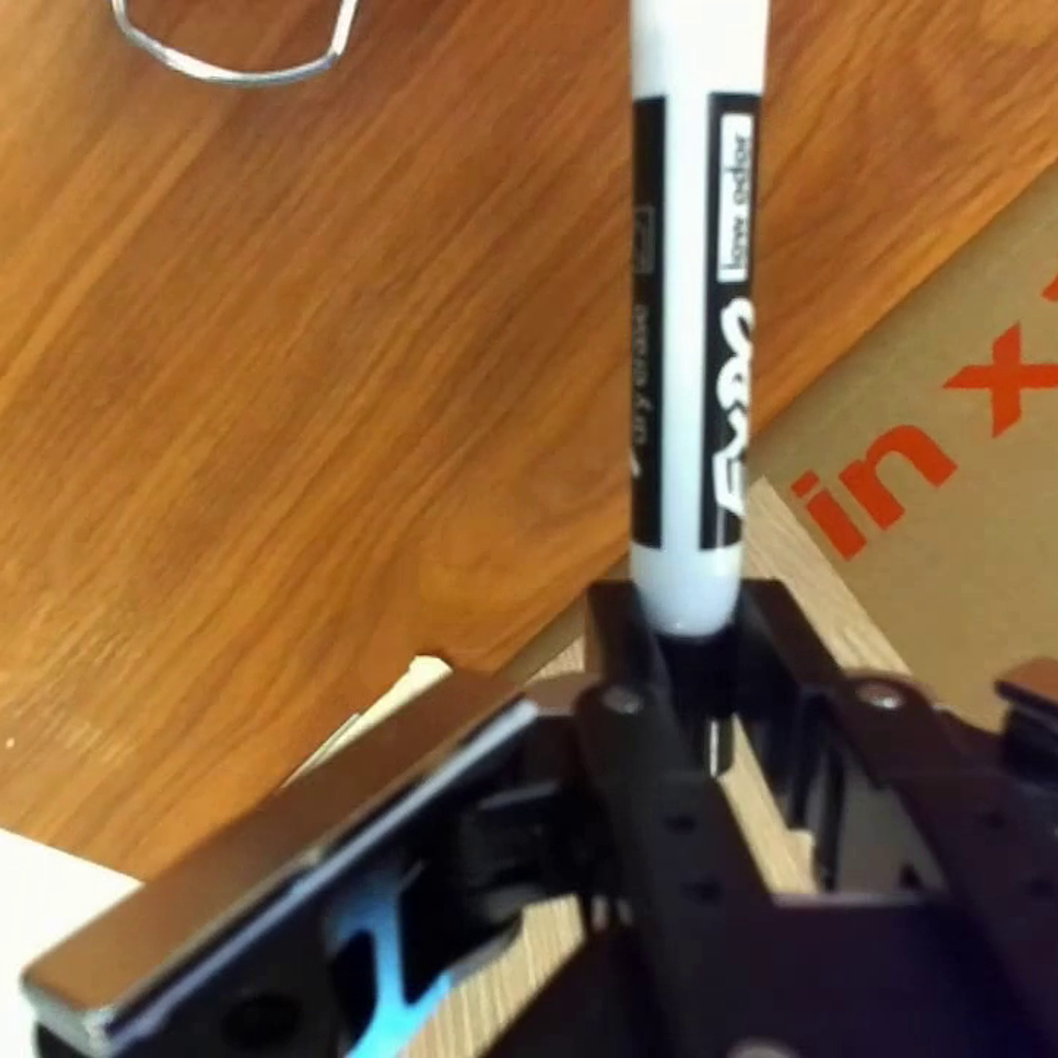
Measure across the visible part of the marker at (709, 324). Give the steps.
Physical span ≈ 1.6 cm
Edges: (632, 324), (754, 324)
Span in pixels = 754 − 632 = 122 px
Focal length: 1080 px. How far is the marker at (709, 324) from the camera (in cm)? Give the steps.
Distance = focal length × physical span / span in pixels = 1080 × 1.6 / 122 = 14.2 cm
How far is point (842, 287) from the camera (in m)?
0.255
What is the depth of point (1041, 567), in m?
0.219
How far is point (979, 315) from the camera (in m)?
0.254
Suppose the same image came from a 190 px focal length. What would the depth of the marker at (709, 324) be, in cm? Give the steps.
Distance = focal length × physical span / span in pixels = 190 × 1.6 / 122 = 2.5 cm
